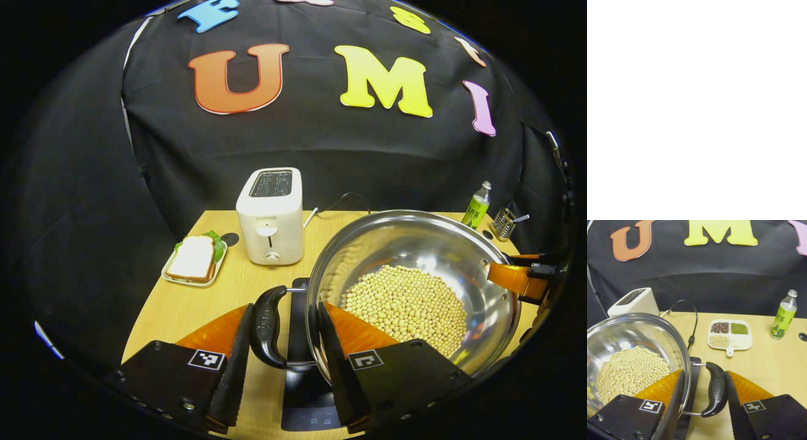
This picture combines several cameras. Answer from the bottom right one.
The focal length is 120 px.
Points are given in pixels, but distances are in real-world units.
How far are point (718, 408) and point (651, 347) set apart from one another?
0.593 feet

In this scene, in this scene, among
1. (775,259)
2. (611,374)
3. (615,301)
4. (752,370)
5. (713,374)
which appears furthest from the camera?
(615,301)

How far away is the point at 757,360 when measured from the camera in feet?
1.101

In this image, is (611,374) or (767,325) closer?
(611,374)

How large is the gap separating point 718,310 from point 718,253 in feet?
1.166

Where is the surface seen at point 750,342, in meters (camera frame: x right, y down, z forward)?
(0.182, 0.048, 0.378)

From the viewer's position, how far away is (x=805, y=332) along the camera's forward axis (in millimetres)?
381

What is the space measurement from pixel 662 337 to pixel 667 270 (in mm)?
507

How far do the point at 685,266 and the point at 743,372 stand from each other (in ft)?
1.886

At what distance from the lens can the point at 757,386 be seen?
0.096 meters

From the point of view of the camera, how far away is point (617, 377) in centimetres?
18.1

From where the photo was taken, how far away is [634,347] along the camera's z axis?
23.6cm

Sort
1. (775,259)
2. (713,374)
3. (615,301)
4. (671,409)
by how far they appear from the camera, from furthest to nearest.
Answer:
(615,301)
(775,259)
(713,374)
(671,409)

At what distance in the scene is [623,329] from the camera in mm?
223

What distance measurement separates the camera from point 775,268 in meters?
0.433

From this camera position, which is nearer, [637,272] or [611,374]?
[611,374]

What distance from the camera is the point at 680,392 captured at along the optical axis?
103mm

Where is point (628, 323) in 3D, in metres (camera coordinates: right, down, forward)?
(-0.142, -0.014, 0.219)

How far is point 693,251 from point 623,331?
511 mm

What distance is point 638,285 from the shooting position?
0.605 m

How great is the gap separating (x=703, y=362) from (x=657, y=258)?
598 millimetres

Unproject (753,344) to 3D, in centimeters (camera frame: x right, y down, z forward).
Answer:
(19.6, 5.9, 38.8)

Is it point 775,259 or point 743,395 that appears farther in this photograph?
point 775,259
